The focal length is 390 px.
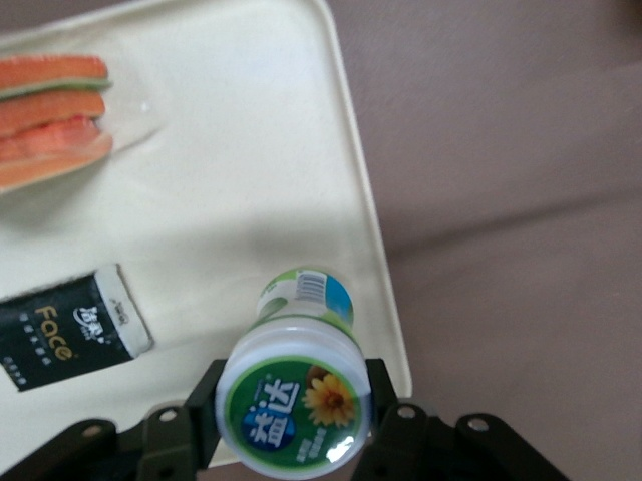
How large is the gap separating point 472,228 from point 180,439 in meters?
0.186

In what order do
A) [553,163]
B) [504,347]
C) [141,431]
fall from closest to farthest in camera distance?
[141,431]
[553,163]
[504,347]

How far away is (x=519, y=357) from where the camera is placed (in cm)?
24.2

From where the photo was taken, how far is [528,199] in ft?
0.719

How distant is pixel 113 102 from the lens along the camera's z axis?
20.7 centimetres

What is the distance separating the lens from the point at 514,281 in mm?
230

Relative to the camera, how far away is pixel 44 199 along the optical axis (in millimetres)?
219

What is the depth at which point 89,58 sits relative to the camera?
19.3 centimetres

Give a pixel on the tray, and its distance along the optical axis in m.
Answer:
[231,200], 0.219 m

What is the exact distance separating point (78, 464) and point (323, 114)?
7.01 inches

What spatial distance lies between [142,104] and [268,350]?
0.159m

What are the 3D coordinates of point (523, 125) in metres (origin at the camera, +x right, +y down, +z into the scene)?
(0.108, -0.063, 0.210)

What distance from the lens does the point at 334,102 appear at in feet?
0.677

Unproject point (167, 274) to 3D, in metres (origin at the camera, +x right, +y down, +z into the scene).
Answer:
(-0.094, 0.020, 0.229)

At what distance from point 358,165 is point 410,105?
0.139ft

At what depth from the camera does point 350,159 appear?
21.3cm

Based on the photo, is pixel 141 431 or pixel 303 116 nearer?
pixel 141 431

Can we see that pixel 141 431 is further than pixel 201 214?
No
